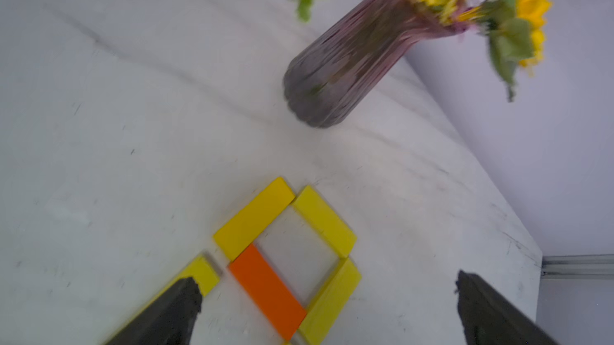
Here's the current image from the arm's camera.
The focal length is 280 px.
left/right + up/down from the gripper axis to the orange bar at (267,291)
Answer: left 5.9 centimetres; down 16.5 centimetres
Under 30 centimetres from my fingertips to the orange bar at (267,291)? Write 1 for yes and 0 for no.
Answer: 1
